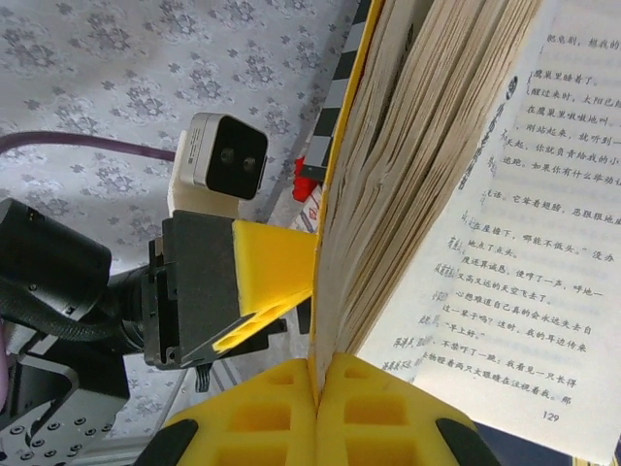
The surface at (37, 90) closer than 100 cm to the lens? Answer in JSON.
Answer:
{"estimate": true}
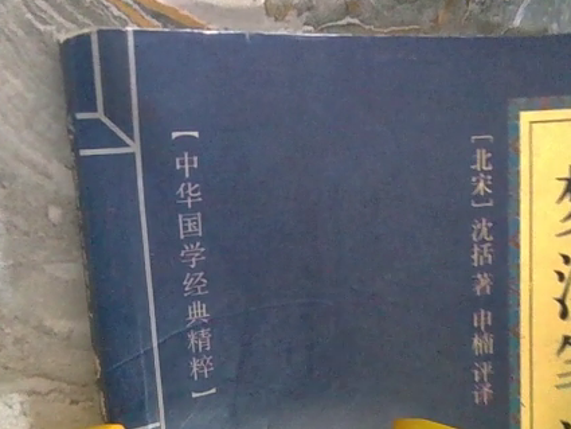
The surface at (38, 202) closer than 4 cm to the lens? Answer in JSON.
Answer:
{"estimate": false}
